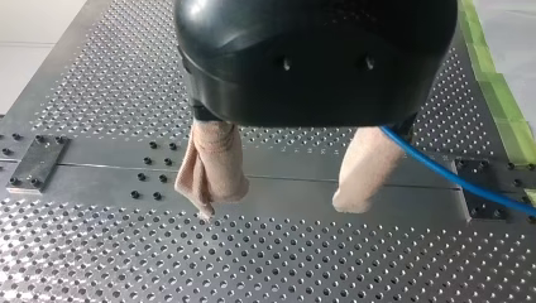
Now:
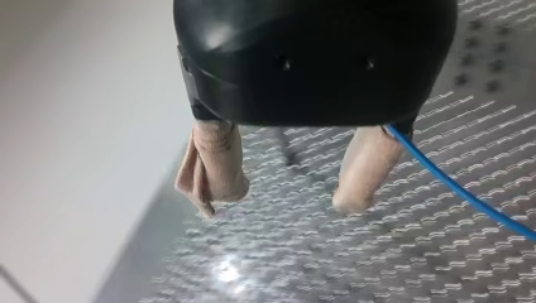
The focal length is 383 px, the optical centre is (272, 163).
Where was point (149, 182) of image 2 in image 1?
out of view
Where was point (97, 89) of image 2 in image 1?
out of view
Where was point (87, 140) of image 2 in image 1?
out of view
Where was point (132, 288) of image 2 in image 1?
out of view
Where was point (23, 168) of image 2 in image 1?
out of view
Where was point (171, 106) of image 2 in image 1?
out of view
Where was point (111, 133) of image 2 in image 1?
out of view
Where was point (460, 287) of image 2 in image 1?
out of view
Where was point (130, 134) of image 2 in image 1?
out of view
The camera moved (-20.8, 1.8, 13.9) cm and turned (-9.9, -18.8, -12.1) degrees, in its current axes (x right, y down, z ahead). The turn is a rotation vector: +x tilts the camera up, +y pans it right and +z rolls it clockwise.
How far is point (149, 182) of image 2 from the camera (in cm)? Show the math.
Match in image 1: out of view, so can't triangulate
Estimated depth ~ 39.8 cm
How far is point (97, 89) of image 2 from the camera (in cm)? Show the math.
Match in image 1: out of view, so can't triangulate
Estimated depth ~ 48.1 cm
